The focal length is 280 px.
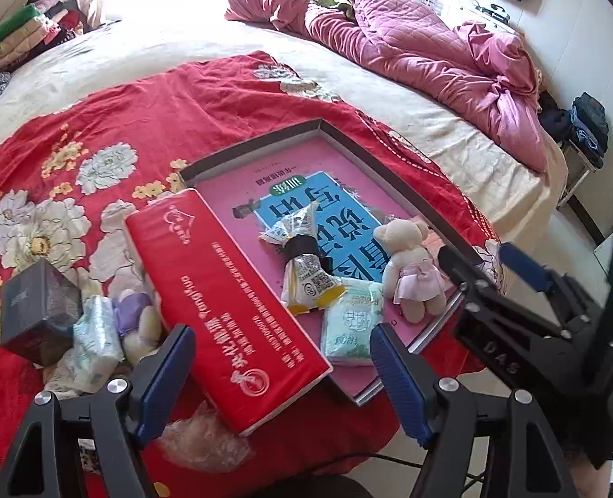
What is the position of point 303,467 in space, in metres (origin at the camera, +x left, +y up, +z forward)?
(-0.002, -0.196, 0.199)

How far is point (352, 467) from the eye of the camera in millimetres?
230

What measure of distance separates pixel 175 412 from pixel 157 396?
0.531 feet

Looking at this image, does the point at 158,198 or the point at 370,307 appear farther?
the point at 158,198

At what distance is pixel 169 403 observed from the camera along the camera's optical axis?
0.081 meters

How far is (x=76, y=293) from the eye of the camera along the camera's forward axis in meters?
0.227

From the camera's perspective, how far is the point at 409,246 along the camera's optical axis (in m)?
0.275

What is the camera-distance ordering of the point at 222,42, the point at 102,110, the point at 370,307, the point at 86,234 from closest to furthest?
the point at 370,307
the point at 86,234
the point at 102,110
the point at 222,42

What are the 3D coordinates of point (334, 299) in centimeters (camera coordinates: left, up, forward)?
(-2.5, -4.5, 24.8)

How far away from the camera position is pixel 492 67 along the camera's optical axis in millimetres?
565

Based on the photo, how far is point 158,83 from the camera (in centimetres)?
47.0

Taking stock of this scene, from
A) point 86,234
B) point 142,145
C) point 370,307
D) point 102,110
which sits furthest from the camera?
point 102,110

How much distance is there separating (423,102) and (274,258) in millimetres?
565

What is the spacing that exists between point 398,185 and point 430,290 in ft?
0.502

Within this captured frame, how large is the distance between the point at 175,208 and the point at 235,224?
0.337 feet

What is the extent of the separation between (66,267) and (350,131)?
45.3 centimetres

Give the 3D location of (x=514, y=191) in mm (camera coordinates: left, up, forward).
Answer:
(-420, 116, 449)

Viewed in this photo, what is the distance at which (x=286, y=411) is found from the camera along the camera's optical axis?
212 mm

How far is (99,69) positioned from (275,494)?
101.3 centimetres

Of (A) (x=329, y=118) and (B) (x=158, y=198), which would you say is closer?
(B) (x=158, y=198)

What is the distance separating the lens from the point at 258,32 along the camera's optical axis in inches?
29.19

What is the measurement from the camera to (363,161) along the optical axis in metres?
0.374

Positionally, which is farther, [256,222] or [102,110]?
[102,110]
